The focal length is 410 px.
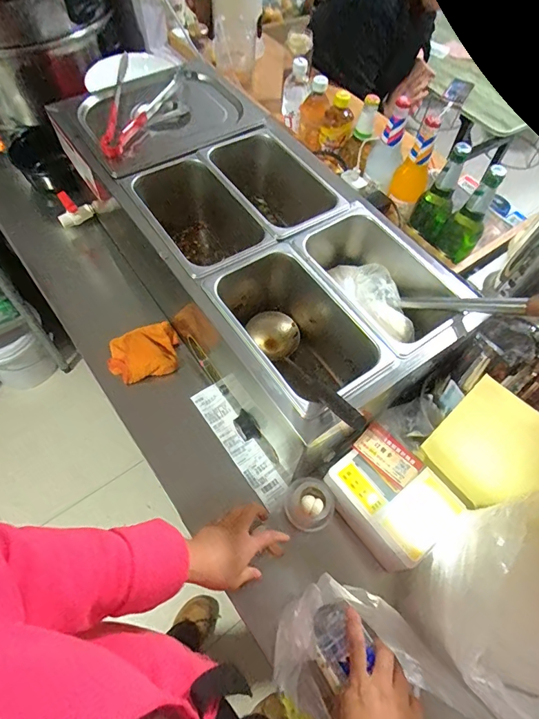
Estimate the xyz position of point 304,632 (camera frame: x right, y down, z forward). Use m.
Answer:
(0.035, 0.265, 0.402)

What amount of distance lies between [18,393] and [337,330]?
1.494 metres

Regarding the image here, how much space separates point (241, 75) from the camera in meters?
1.170

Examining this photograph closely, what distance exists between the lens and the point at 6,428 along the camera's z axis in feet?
5.614

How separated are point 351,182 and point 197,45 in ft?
2.903

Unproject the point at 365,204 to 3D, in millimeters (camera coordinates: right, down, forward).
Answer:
(173, -278, 744)

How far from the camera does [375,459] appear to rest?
2.026ft

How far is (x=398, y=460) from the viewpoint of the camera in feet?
2.033

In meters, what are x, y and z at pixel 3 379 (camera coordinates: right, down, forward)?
(-1.009, 0.074, 1.567)

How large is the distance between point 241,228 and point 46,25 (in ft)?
2.420

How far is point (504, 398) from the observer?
471 mm

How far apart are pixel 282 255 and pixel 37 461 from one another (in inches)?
67.43

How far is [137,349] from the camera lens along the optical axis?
77.7cm

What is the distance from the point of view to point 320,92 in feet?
2.858

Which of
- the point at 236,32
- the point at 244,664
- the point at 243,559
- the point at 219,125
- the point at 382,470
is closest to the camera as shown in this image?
the point at 243,559

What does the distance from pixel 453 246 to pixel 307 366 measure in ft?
1.203

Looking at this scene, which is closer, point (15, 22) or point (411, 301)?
point (411, 301)

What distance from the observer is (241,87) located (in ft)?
3.954

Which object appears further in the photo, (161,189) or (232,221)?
(232,221)

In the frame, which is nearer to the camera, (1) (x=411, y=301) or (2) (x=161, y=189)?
(1) (x=411, y=301)

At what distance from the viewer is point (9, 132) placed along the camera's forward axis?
120.8 centimetres

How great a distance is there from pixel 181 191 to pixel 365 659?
2.512 ft

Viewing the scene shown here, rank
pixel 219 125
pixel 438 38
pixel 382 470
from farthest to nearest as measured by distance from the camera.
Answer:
pixel 438 38 → pixel 219 125 → pixel 382 470
